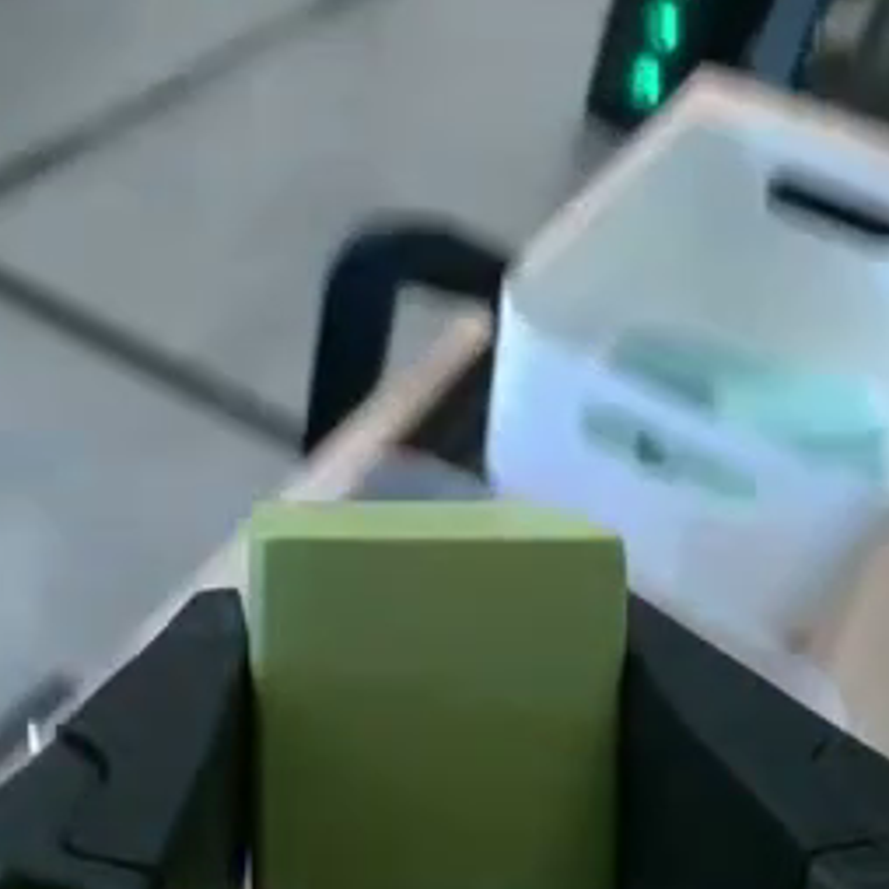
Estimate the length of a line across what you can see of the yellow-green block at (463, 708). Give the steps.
Physical size ≈ 2.8 cm
Edge pixels: (257, 708), (617, 708)
Size in the image = 617 - 257 = 360 px
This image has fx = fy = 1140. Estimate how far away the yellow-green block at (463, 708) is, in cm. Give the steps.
Distance = focal length × physical size / size in the image = 1140 × 2.8 / 360 = 8.9 cm
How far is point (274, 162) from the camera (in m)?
2.215
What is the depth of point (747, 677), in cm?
8.7
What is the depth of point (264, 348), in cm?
178.4
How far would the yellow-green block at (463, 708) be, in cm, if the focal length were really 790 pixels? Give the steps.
Distance = focal length × physical size / size in the image = 790 × 2.8 / 360 = 6.1 cm
